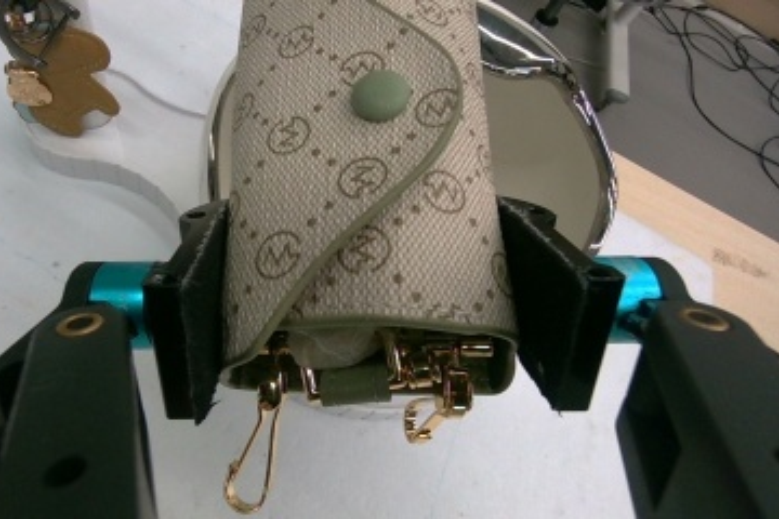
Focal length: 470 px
- the green snap button at column 379, row 96 observed depth: 4 inches.
